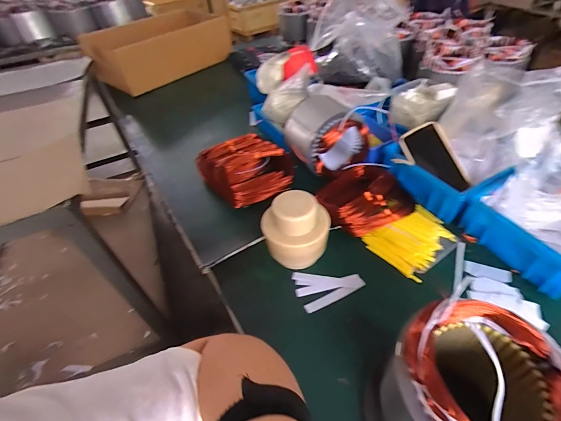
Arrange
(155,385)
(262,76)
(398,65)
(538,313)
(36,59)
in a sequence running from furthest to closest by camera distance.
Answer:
(36,59) > (262,76) > (398,65) > (538,313) > (155,385)

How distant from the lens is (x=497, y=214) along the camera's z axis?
506 mm

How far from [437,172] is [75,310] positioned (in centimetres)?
146.6

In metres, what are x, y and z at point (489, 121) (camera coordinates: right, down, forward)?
(0.401, -0.170, 0.564)

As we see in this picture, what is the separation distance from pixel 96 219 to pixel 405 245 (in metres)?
1.435

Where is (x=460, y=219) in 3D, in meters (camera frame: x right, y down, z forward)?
(0.355, 0.019, 0.581)

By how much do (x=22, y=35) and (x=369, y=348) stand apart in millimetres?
2062

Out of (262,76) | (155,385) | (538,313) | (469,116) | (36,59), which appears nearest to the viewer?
(155,385)

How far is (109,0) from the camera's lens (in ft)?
4.752

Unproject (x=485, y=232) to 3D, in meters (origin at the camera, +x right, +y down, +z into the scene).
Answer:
(0.374, 0.040, 0.535)

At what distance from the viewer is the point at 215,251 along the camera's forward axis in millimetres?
587

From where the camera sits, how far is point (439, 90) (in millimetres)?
792

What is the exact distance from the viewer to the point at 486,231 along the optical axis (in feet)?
1.747

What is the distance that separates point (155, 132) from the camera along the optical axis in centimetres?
134.9

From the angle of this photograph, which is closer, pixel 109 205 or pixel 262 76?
pixel 262 76

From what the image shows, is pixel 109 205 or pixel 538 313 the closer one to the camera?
pixel 538 313

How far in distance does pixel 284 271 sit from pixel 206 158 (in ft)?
1.147

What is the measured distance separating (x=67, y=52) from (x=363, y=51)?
143.7cm

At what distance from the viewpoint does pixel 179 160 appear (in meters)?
0.941

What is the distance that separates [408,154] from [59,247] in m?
1.554

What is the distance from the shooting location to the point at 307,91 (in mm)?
788

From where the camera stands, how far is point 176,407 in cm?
22.9
